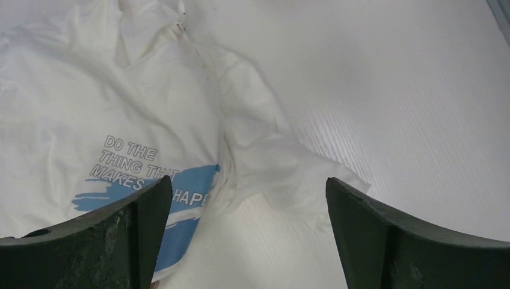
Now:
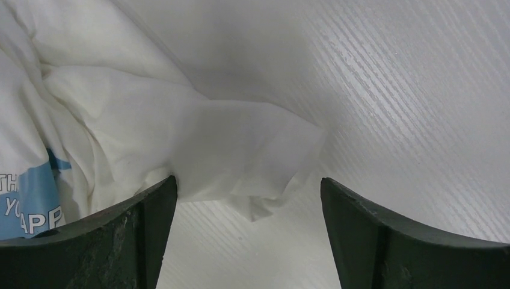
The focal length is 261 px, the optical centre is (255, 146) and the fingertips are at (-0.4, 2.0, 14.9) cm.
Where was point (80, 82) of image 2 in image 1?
[242, 126]
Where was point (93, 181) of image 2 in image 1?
[227, 183]
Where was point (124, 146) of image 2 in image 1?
[254, 168]
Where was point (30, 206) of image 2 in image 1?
[195, 187]
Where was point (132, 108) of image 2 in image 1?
[269, 147]
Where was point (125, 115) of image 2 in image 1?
[264, 150]
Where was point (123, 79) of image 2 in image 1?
[269, 131]
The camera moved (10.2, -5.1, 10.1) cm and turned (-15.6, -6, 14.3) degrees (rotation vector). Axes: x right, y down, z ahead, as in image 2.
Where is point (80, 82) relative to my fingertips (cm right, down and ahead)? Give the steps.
Same point in image 1: (242, 126)
Lens distortion: small
Corrected for the turn = (242, 126) rotated by (15.6, 6, -14.3) degrees = (255, 53)
Disparity in x = 255 - 80 = 175 px
Pixels from centre = 255 - 255 = 0 px
Depth = (focal length * move right - pixels from centre * move ahead) / disparity = (261 * 10.2 - 0 * 10.1) / 175 = (2662.2 - 0) / 175 = 2662.2 / 175 = 15.2 cm
Right of the camera = (x - centre x) * depth / focal length = (80 - 255) * 15.2 / 261 = -10.2 cm
Down from the camera = (y - centre y) * depth / focal length = (82 - 146) * 15.2 / 261 = -3.7 cm
Offset = (right, down, depth) - fingertips = (-10.2, -3.7, 15.2) - (-0.4, 2.0, 14.9) = (-9.8, -5.7, 0.3) cm
Is that point where the fingertips would close? no
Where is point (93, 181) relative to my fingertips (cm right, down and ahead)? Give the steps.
Same point in image 1: (227, 183)
Lens distortion: small
Corrected for the turn = (227, 183) rotated by (15.6, 6, -14.3) degrees = (255, 114)
Disparity in x = 255 - 93 = 162 px
Pixels from centre = 255 - 255 = 0 px
Depth = (focal length * move right - pixels from centre * move ahead) / disparity = (261 * 10.2 - 0 * 10.1) / 162 = (2662.2 - 0) / 162 = 2662.2 / 162 = 16.4 cm
Right of the camera = (x - centre x) * depth / focal length = (93 - 255) * 16.4 / 261 = -10.2 cm
Down from the camera = (y - centre y) * depth / focal length = (181 - 146) * 16.4 / 261 = 2.2 cm
Offset = (right, down, depth) - fingertips = (-10.2, 2.2, 16.4) - (-0.4, 2.0, 14.9) = (-9.8, 0.2, 1.5) cm
Is that point where the fingertips would close? no
